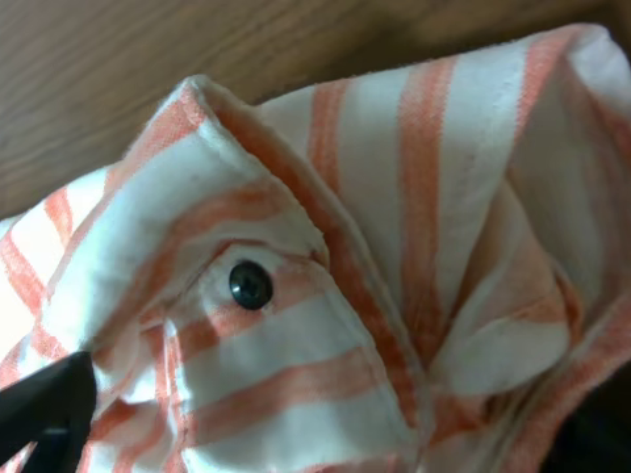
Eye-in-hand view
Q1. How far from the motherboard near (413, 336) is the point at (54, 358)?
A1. motherboard not visible

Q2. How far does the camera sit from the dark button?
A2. 9 centimeters

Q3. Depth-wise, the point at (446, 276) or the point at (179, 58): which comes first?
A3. the point at (446, 276)

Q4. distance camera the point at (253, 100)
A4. 13 centimeters

